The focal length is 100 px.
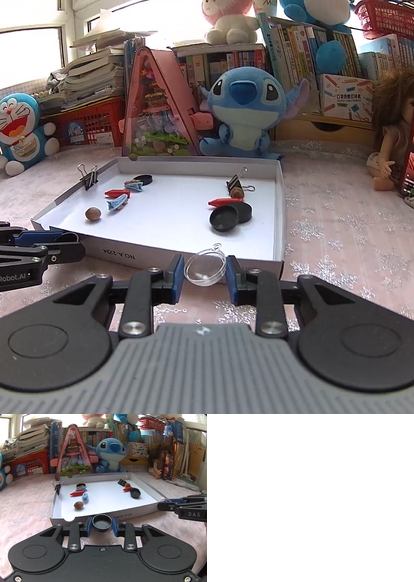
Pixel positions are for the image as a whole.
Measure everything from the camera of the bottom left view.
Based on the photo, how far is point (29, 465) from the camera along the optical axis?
392 millimetres

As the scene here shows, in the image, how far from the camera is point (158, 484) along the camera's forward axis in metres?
0.400

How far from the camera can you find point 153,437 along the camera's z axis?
0.512 m

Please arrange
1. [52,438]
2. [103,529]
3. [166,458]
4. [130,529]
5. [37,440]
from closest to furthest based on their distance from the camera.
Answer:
[130,529] < [103,529] < [37,440] < [52,438] < [166,458]

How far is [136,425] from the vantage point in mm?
534

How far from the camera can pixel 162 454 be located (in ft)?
1.504

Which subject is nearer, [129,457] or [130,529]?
[130,529]

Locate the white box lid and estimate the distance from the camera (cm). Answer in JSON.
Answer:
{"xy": [129, 515], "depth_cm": 19.7}

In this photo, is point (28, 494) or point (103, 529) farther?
point (28, 494)

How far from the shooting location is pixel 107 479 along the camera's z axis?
0.386 m

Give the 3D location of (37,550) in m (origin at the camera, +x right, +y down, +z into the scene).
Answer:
(-0.045, 0.037, 0.047)

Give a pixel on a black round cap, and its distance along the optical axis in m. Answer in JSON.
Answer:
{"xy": [102, 523], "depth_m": 0.152}

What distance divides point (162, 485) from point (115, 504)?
0.297 metres

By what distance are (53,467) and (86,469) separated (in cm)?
19.1

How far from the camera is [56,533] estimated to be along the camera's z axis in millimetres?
75

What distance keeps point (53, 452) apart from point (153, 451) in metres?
0.551

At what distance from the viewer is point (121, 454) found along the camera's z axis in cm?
41.7

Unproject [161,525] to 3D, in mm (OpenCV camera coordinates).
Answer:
(139, 72, 191)

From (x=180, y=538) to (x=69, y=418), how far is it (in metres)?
0.820
